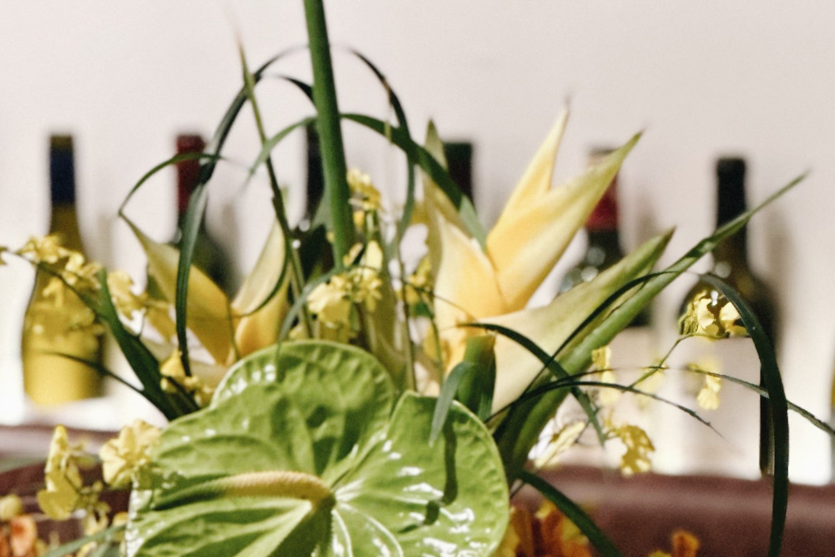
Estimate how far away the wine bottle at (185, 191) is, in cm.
293.4
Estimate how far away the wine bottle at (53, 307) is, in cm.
297.1
